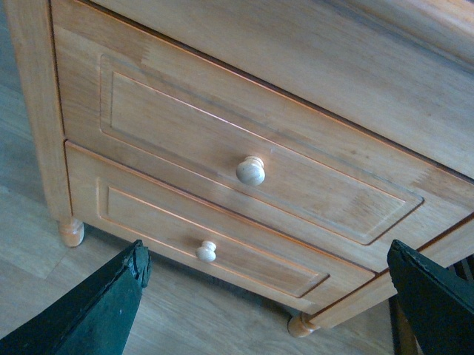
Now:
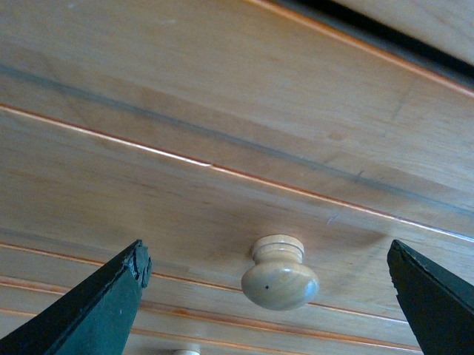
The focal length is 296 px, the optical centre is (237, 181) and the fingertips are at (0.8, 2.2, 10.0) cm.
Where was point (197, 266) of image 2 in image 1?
[221, 171]
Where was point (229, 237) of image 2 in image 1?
[234, 155]
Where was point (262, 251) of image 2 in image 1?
[245, 159]
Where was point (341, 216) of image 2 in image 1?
[275, 149]
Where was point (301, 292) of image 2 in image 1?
[256, 173]
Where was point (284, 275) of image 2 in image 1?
[250, 165]
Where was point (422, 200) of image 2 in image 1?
[302, 144]
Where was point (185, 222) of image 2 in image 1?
[218, 146]
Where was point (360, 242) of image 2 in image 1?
[285, 163]
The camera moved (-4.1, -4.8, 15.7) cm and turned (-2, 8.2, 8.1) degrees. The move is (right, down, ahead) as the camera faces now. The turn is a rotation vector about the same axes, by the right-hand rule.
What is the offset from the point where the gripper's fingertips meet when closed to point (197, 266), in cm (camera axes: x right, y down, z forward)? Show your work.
In image 1: (221, 171)
Lens distortion: small
Without the rotation = (221, 171) rotated by (2, -8.2, -8.1) degrees = (176, 166)
Disparity in y = 166 − 266 = -100 px
Pixels from centre = 166 − 181 = -15 px
Depth = (focal length × move down − pixels from centre × move ahead) ÷ disparity = (296 × (-4.8) − (-15) × 15.7) ÷ (-100) = (-1420.8 − (-235.5)) ÷ (-100) = -1185.3 ÷ (-100) = 11.9 cm
Right of the camera = (x − centre x) × depth ÷ focal length = (197 − 237) × 11.9 ÷ 296 = -1.6 cm
Down from the camera = (y − centre y) × depth ÷ focal length = (266 − 181) × 11.9 ÷ 296 = 3.4 cm
From the fingertips = (right, down, depth) − fingertips = (-1.6, 3.4, 11.9) − (0.8, 2.2, 10.0) = (-2.4, 1.2, 1.9) cm
Is that point where the fingertips would close? no
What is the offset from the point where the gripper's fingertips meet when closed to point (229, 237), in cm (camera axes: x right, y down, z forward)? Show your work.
In image 1: (234, 155)
Lens distortion: small
Without the rotation = (234, 155) rotated by (2, -8.2, -8.1) degrees = (187, 148)
Disparity in y = 148 − 237 = -89 px
Pixels from centre = 148 − 181 = -33 px
Depth = (focal length × move down − pixels from centre × move ahead) ÷ disparity = (296 × (-4.8) − (-33) × 15.7) ÷ (-89) = (-1420.8 − (-518.1)) ÷ (-89) = -902.7 ÷ (-89) = 10.1 cm
Right of the camera = (x − centre x) × depth ÷ focal length = (229 − 237) × 10.1 ÷ 296 = -0.3 cm
Down from the camera = (y − centre y) × depth ÷ focal length = (237 − 181) × 10.1 ÷ 296 = 1.9 cm
From the fingertips = (right, down, depth) − fingertips = (-0.3, 1.9, 10.1) − (0.8, 2.2, 10.0) = (-1.1, -0.3, 0.1) cm
Is that point where the fingertips would close? yes
